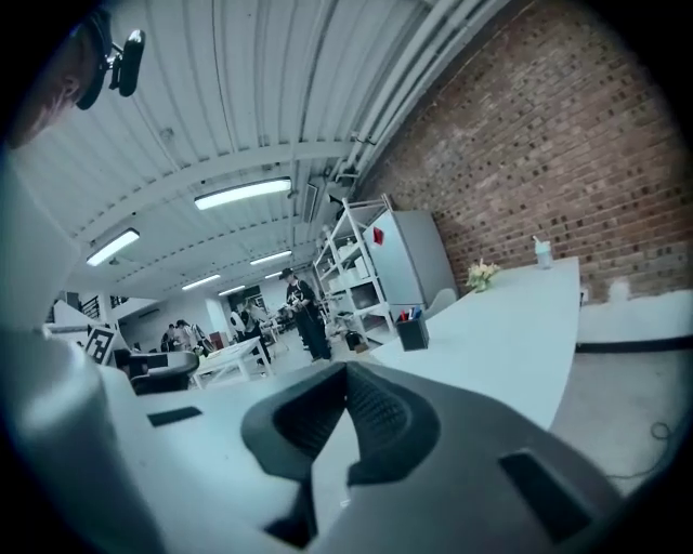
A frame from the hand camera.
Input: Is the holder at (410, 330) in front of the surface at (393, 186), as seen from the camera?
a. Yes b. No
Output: a. Yes
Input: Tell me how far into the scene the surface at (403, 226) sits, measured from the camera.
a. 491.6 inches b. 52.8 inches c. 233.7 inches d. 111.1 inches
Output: b. 52.8 inches
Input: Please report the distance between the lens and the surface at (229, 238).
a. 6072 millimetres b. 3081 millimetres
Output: b. 3081 millimetres
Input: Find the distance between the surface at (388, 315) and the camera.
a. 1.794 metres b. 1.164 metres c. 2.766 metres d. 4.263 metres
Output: a. 1.794 metres
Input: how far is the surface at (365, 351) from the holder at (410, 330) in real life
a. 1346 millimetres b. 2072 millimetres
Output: b. 2072 millimetres
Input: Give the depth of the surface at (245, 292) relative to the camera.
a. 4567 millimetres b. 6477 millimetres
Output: a. 4567 millimetres
